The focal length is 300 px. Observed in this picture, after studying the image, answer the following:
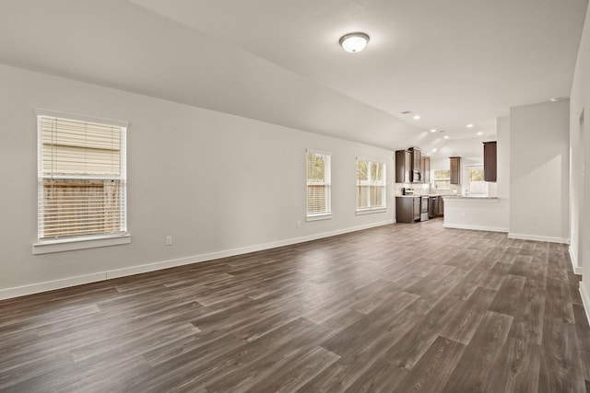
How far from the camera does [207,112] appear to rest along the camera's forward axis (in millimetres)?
4836

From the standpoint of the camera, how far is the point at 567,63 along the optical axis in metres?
4.26

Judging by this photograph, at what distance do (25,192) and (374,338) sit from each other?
391cm

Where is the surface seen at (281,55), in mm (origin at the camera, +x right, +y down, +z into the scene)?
(-178, -1880, 3936)

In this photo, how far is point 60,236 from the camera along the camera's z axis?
352 cm

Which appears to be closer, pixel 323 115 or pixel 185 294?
pixel 185 294

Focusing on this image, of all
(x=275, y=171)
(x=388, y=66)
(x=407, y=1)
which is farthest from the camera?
(x=275, y=171)

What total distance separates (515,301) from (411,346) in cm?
166

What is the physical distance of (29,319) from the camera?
2654 mm

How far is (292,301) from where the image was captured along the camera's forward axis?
3041 mm

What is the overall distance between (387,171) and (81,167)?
843 centimetres

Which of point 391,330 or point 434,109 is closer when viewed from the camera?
point 391,330

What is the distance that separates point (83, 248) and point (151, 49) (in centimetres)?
255

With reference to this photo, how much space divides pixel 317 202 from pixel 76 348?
5411 millimetres

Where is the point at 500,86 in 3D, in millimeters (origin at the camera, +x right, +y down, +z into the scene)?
(3623, -1954, 5215)

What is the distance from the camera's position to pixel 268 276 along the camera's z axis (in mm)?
3914

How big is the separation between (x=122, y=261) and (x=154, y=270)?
0.45 meters

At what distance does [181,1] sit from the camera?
2.77 m

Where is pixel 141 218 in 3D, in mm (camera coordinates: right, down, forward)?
(-2146, 309, 4129)

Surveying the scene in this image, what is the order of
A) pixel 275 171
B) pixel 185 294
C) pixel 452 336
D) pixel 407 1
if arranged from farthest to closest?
pixel 275 171, pixel 185 294, pixel 407 1, pixel 452 336

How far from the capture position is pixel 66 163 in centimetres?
357

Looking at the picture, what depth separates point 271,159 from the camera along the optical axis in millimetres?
5863

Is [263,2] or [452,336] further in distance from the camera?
[263,2]
